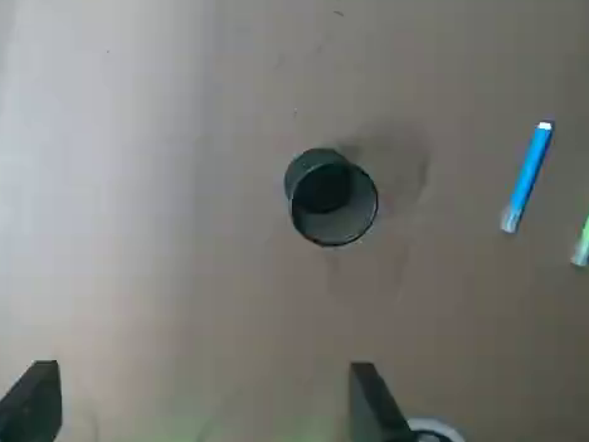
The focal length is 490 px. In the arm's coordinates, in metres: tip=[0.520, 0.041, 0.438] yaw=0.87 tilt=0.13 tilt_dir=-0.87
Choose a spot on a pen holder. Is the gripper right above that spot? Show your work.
Pen holder: pixel (331, 198)
Spot straight below the gripper: (236, 155)
Offset right in the picture ≈ 0.108 m
Offset up in the picture ≈ -0.045 m
Picture right, in the arm's axes = (cos(yaw), sin(yaw)) = (cos(0.87), sin(0.87)) = (0.645, 0.764)
Picture up, in the arm's axes = (-sin(yaw), cos(yaw)) = (-0.764, 0.645)
Move = offset right × picture right + offset up × picture up = 0.108 × (0.645, 0.764) + (-0.045) × (-0.764, 0.645) = (0.104, 0.053) m
New position = tip + move = (0.520, 0.041) + (0.104, 0.053) = (0.624, 0.094) m
Length of the move = √(0.104² + 0.053²) = 0.117 m
Lined up (within 0.02 m)? 0.117 ≥ 0.02, so no
